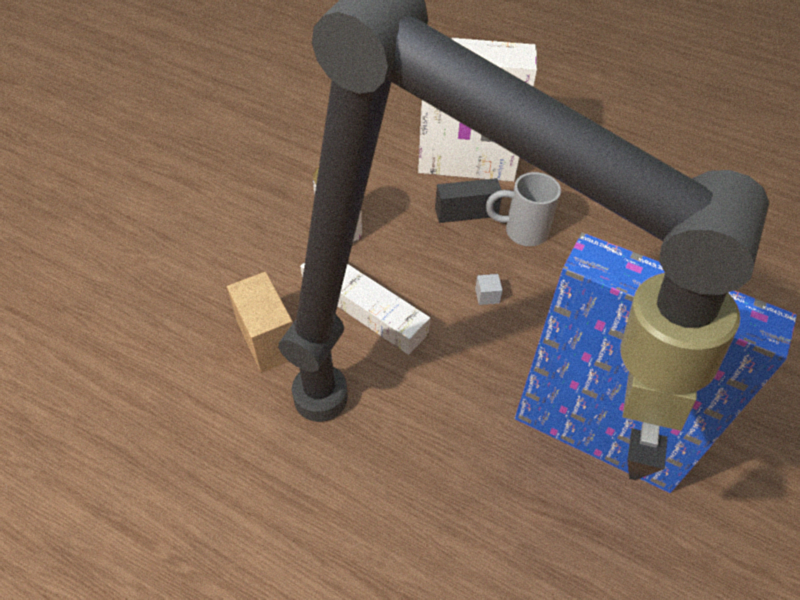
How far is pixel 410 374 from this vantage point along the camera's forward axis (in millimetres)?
895

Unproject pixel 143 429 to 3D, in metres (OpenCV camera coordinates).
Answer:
(-0.318, 0.160, 0.840)

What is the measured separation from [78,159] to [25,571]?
68.1 cm

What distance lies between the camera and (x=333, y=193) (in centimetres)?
52.5

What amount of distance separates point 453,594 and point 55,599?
1.387 ft

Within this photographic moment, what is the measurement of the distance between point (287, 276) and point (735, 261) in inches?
27.62

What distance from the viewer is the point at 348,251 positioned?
0.60m

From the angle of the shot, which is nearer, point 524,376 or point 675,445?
point 675,445

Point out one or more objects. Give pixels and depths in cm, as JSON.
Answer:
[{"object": "block", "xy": [465, 200], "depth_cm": 103.3}, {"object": "box", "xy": [260, 318], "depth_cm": 84.3}]

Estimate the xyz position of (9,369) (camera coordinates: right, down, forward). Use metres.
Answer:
(-0.512, 0.091, 0.889)

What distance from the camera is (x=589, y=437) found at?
2.629ft

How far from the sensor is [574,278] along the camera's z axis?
62.5 centimetres

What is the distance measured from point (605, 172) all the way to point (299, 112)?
3.017 ft

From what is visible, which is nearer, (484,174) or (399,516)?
(399,516)

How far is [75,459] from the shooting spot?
814 mm

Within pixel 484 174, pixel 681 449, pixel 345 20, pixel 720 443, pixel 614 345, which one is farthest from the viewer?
pixel 484 174

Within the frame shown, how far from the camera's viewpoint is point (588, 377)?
72.0cm

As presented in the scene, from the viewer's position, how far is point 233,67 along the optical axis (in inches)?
51.50
